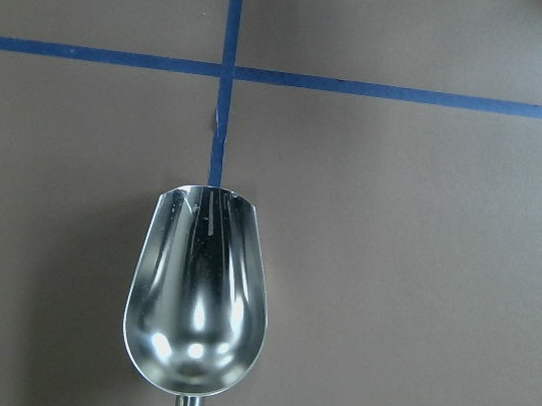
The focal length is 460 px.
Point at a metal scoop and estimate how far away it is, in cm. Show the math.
Location: (195, 322)
Edge pixels: (124, 326), (265, 326)
Size in pixels = 265 - 124 = 141 px
Actual size: about 9.7 cm
Depth = focal length * actual size / size in pixels = 460 * 9.7 / 141 = 31.6 cm
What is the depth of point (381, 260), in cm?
36.3
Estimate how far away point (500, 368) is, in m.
0.37
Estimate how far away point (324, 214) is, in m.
0.36
